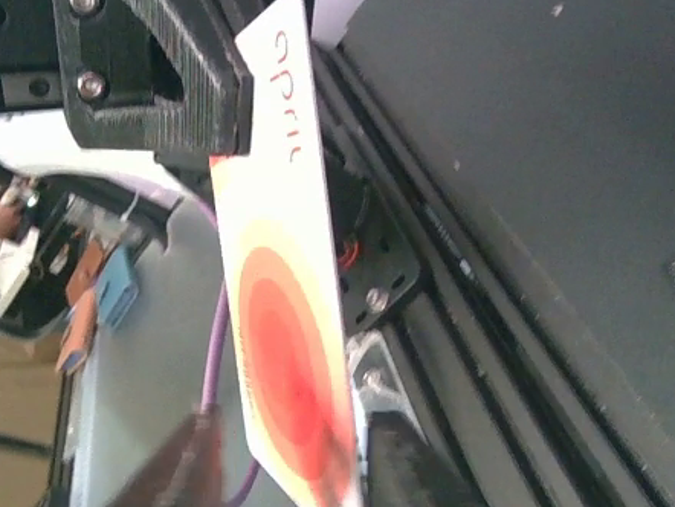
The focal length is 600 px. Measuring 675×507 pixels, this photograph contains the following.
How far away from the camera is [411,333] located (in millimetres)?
367

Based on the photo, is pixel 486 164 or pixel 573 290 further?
pixel 486 164

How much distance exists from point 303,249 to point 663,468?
212mm

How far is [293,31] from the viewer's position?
0.279ft

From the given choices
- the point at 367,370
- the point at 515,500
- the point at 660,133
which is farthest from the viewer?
the point at 367,370

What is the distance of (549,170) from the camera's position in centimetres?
33.9

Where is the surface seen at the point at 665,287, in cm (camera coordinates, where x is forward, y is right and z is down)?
(26.8, 13.8, 1.4)

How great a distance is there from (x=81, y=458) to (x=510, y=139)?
23.01 inches

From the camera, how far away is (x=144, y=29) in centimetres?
13.6

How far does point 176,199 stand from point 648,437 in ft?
2.05

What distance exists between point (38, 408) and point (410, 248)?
8.989ft

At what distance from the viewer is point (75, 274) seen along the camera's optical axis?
0.96 meters

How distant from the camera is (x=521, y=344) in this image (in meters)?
0.31

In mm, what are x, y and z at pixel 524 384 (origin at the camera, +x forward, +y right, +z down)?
(300, 89, 63)

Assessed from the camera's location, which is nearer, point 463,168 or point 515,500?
point 515,500

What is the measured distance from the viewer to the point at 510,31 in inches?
16.15

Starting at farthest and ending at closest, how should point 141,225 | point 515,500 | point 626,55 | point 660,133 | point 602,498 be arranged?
point 141,225, point 626,55, point 660,133, point 515,500, point 602,498

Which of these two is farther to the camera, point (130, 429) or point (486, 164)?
point (130, 429)

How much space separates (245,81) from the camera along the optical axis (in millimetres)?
97

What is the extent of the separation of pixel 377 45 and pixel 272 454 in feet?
1.58

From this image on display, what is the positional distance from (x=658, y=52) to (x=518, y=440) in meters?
0.21

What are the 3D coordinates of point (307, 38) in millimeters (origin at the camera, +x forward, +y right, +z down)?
(83, -4, -30)

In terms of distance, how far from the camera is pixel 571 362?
28.6 cm
